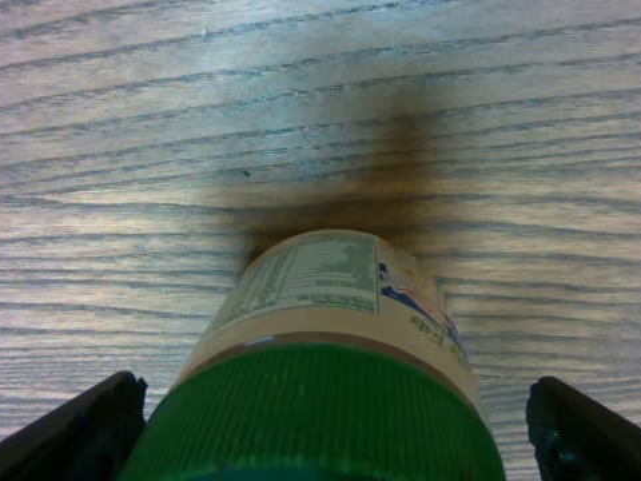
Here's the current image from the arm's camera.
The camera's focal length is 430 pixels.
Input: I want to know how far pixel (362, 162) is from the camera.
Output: 121 mm.
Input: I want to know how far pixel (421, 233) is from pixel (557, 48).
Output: 59 mm.
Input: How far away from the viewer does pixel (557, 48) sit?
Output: 106 mm.
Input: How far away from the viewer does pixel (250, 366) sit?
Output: 66 mm.
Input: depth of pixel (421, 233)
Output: 126 mm.
